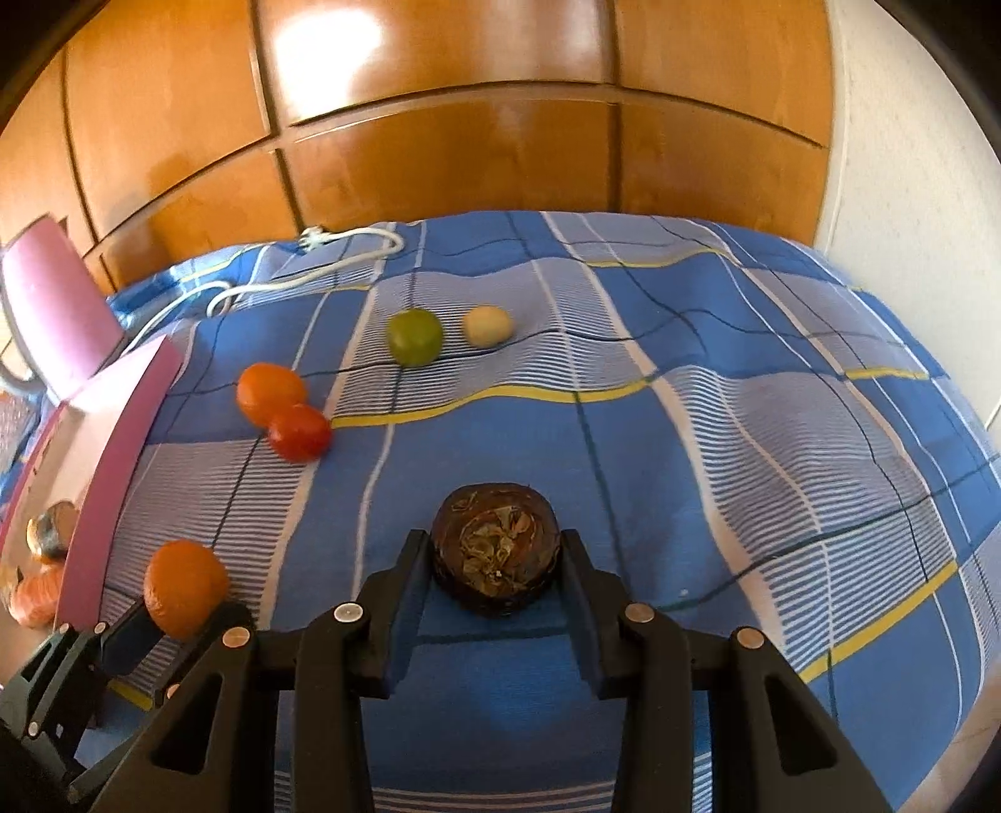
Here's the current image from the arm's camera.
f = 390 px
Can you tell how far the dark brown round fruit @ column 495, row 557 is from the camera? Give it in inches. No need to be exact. Roughly 4 inches.
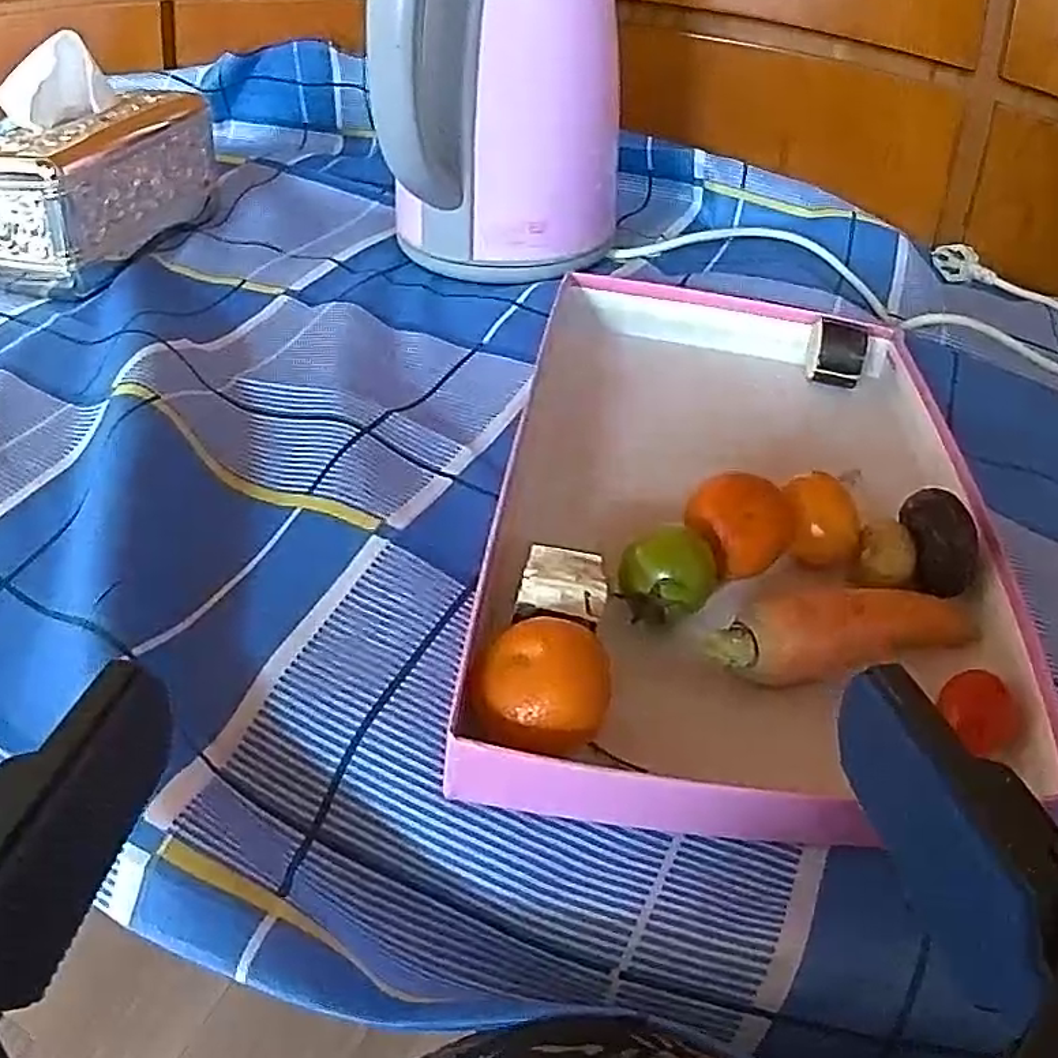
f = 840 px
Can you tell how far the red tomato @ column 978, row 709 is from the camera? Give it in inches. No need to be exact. Roughly 9 inches.
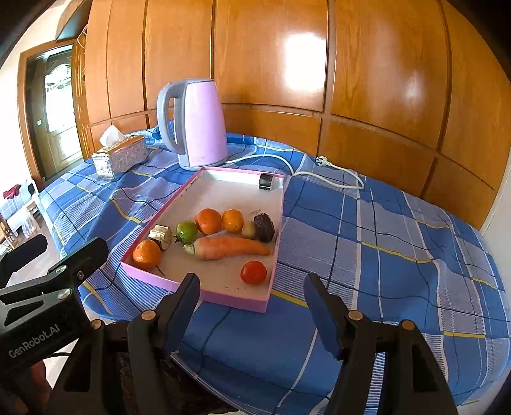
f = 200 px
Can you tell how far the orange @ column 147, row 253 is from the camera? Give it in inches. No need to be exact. Roughly 9 inches.
